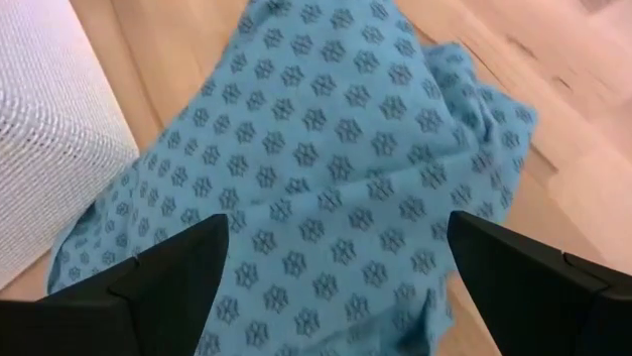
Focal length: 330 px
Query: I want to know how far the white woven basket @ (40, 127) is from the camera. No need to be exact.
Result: 8 in
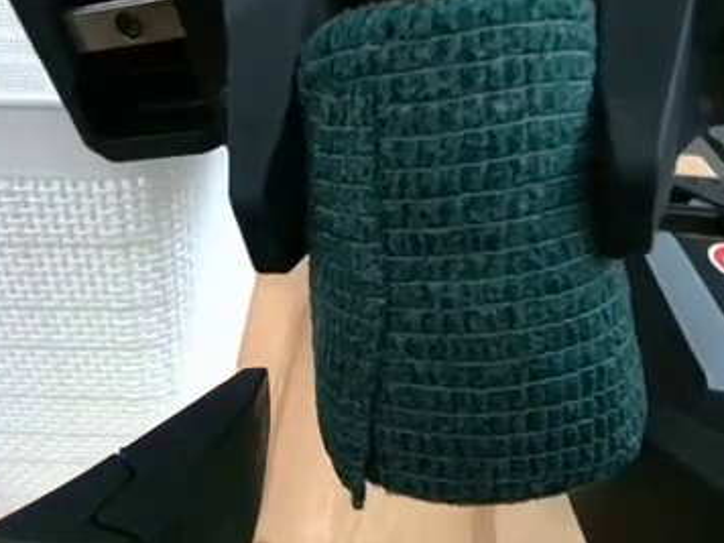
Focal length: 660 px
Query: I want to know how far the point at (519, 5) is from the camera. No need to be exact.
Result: 3 in
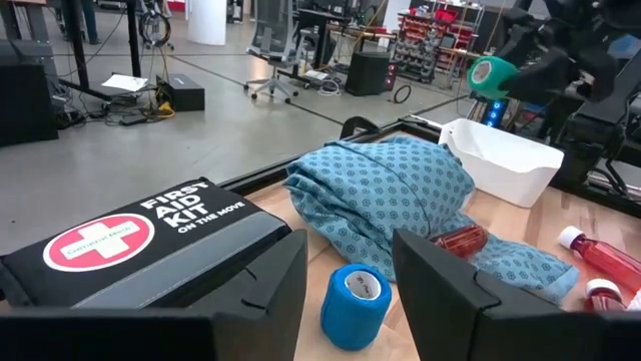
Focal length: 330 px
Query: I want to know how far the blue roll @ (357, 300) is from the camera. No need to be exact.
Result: 9 in
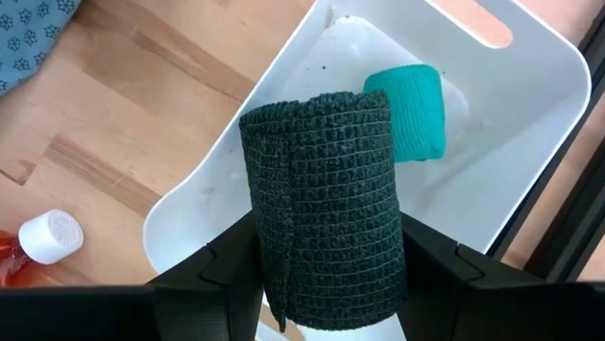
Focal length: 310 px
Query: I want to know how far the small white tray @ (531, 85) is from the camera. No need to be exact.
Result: 7 in
